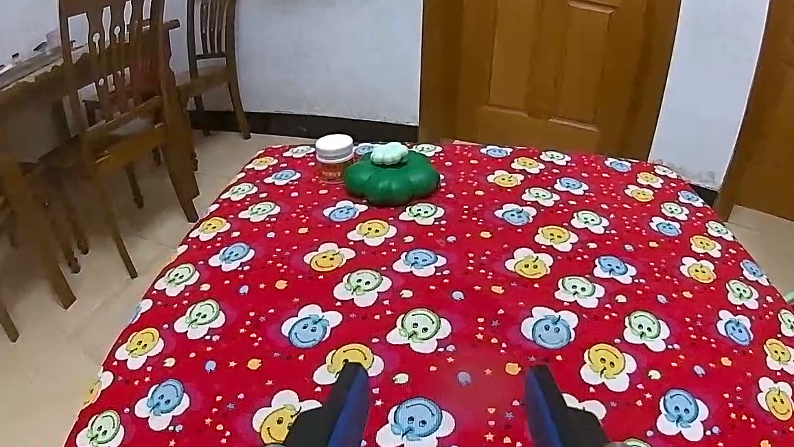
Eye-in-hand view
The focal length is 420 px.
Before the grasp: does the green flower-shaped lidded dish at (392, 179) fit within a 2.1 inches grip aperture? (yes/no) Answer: no
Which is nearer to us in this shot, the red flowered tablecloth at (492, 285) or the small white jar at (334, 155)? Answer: the red flowered tablecloth
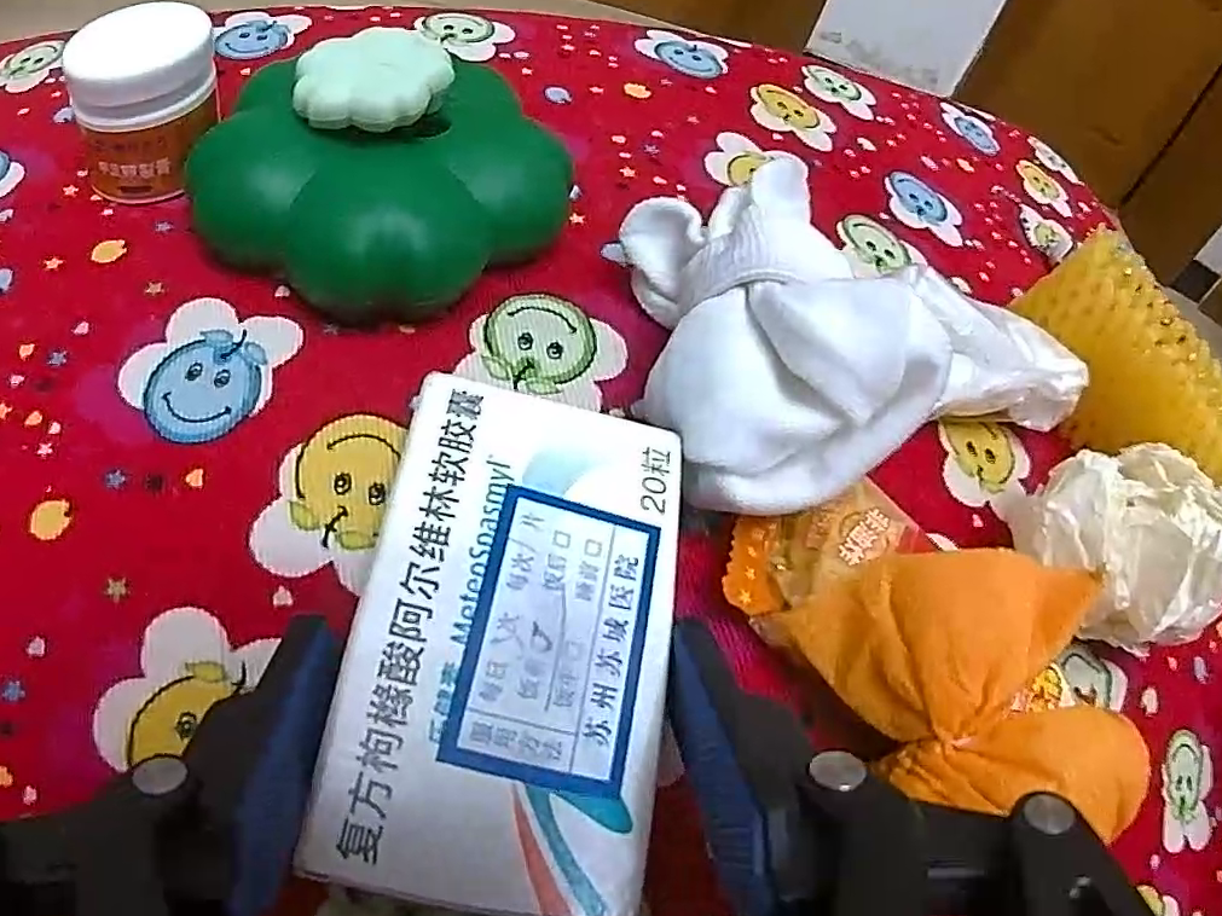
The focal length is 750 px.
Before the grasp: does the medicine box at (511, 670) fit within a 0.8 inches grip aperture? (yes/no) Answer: no
